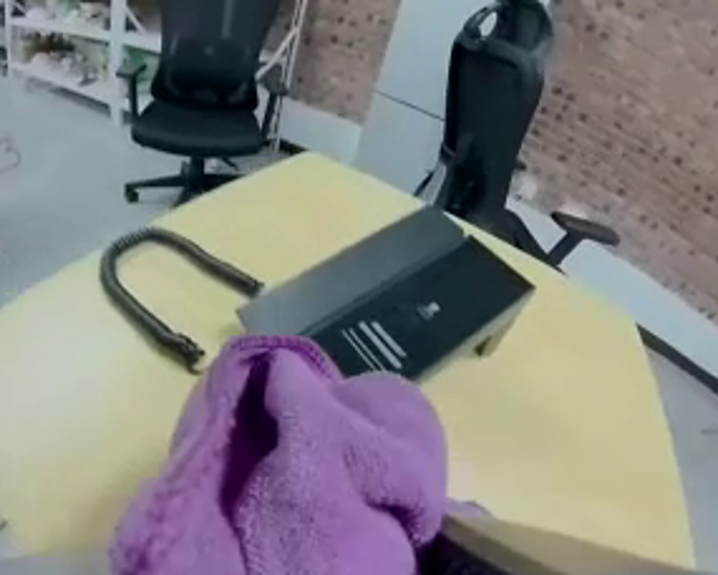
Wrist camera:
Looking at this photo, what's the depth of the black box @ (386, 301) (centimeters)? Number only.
25.7
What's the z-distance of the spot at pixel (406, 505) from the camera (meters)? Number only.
0.077
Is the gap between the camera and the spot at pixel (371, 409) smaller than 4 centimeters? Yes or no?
no
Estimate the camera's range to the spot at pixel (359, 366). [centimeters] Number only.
22.8
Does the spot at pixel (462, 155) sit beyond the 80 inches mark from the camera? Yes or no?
no
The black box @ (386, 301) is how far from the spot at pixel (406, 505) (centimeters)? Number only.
18.5
